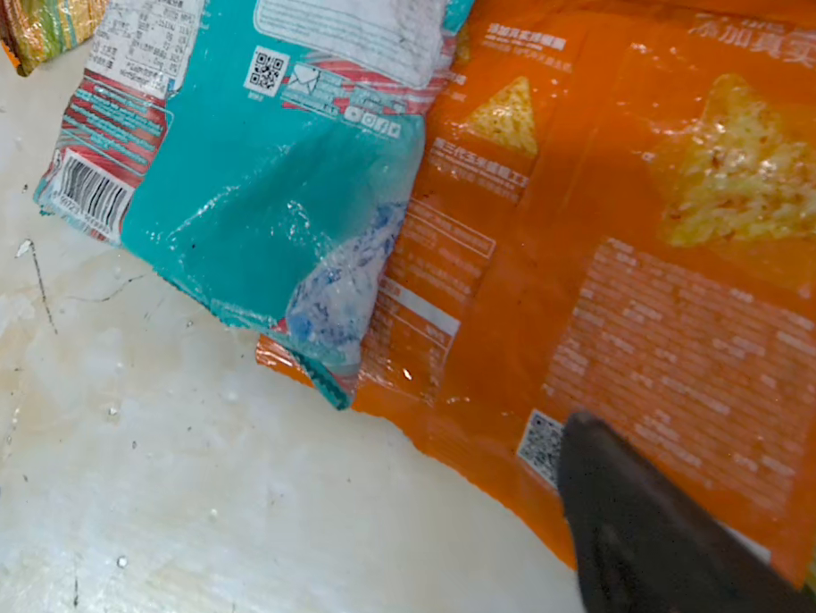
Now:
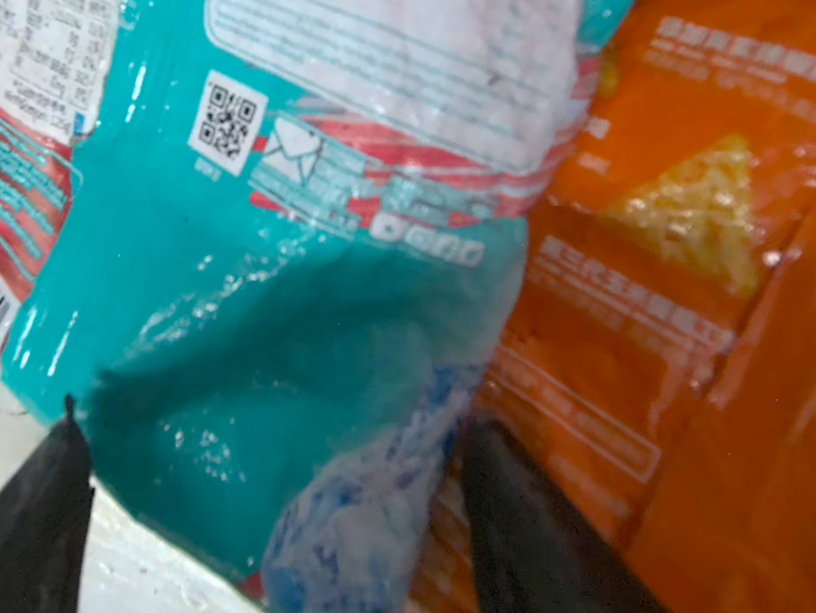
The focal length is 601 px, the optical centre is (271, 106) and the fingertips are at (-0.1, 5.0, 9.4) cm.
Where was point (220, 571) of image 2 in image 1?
[261, 322]
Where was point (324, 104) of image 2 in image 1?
[320, 54]
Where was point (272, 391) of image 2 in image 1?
[293, 215]
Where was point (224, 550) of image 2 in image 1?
[264, 309]
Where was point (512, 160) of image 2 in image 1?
[413, 81]
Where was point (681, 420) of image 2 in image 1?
[504, 224]
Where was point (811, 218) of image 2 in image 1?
[558, 113]
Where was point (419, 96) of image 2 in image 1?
[367, 47]
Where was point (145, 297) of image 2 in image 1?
[216, 170]
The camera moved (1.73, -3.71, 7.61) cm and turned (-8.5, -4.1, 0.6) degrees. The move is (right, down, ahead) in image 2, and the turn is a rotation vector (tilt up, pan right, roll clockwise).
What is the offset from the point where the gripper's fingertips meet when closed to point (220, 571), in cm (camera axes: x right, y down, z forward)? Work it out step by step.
Match in image 1: (261, 322)
Lens distortion: small
Without the rotation = (261, 322) rotated by (8.5, 4.1, -0.6) degrees = (305, 226)
Shift in y = 226 − 571 = -345 px
Pixels from centre = 226 − 106 = 120 px
Depth = (focal length × move down − pixels from centre × move ahead) / shift = (601 × (-3.71) − 120 × 7.61) / (-345) = (-2229.71 − 913.2) / (-345) = -3142.91 / (-345) = 9.1 cm
Right of the camera ≈ -0.8 cm
Down from the camera ≈ 6.6 cm
Offset = (right, down, depth) − fingertips = (-0.8, 6.6, 9.1) − (-0.1, 5.0, 9.4) = (-0.7, 1.6, -0.3) cm
If I closed now, would that point be between the fingertips? maybe
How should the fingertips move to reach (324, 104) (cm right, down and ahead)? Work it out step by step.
Match in image 1: (320, 54)
Lens distortion: small
Without the rotation = (320, 54) rotated by (8.5, 4.1, -0.6) degrees = (364, -39)
Shift in y = -39 − 104 = -143 px
Pixels from centre = -39 − 106 = -145 px
Depth = (focal length × move down − pixels from centre × move ahead) / shift = (601 × (-3.71) − (-145) × 7.61) / (-143) = (-2229.71 − (-1103.45)) / (-143) = -1126.26 / (-143) = 7.9 cm
Right of the camera = (x − centre x) × depth / focal length = (324 − 271) × 7.9 / 601 = 0.7 cm
Down from the camera = (y − centre y) × depth / focal length = (104 − 106) × 7.9 / 601 = 0.0 cm
Offset = (right, down, depth) − fingertips = (0.7, 0.0, 7.9) − (-0.1, 5.0, 9.4) = (0.8, -5.0, -1.5) cm
If I closed now, would that point be between the fingertips? no
